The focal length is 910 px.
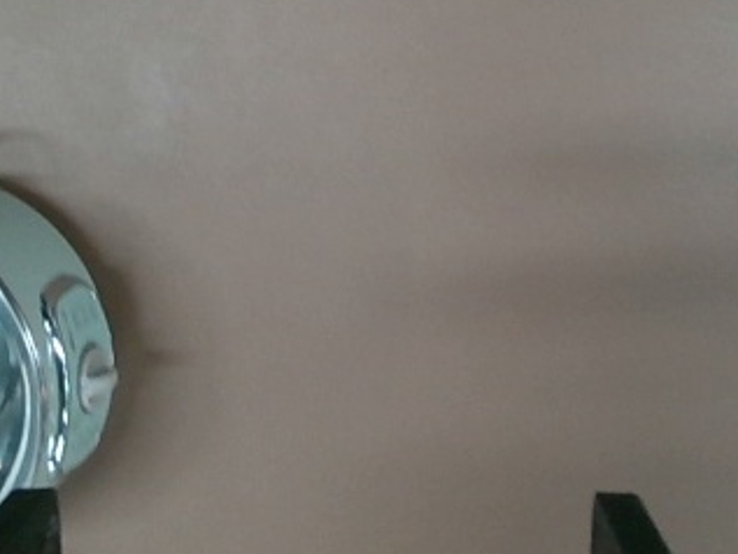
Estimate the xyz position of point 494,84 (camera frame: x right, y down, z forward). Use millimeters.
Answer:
(87, -133, 615)

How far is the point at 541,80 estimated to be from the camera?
0.614 m

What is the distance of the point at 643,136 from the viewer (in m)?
0.619

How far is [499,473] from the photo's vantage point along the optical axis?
663 millimetres

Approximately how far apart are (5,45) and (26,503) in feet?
1.797

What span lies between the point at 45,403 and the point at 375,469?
246 mm

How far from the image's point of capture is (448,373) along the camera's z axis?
65.1cm

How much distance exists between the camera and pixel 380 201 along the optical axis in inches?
24.84

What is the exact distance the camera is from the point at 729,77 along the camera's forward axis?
0.611 metres

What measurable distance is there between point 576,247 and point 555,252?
0.049 feet

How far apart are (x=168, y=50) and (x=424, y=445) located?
33.3cm

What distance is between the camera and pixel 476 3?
0.605 metres

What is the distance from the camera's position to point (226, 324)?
25.54 inches

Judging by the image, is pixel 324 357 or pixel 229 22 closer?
pixel 229 22

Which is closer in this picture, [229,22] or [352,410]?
[229,22]

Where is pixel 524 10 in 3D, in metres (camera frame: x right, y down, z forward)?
(0.107, -0.183, 0.605)

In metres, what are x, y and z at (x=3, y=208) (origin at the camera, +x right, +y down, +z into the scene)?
(-0.233, -0.044, 0.574)

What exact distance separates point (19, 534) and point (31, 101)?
54.2 cm

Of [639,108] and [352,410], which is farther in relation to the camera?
[352,410]

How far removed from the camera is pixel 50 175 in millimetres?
633

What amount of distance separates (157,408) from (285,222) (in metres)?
0.164
